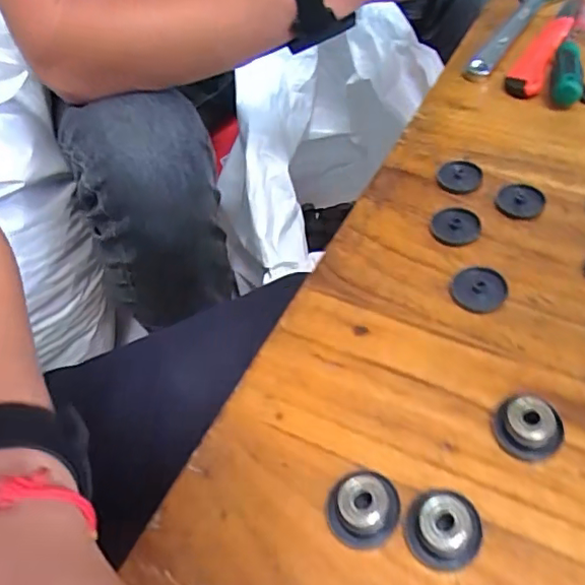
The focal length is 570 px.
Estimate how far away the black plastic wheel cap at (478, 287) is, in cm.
33.8
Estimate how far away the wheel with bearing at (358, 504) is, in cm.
25.2
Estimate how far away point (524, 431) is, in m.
0.265
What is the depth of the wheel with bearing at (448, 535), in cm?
24.4
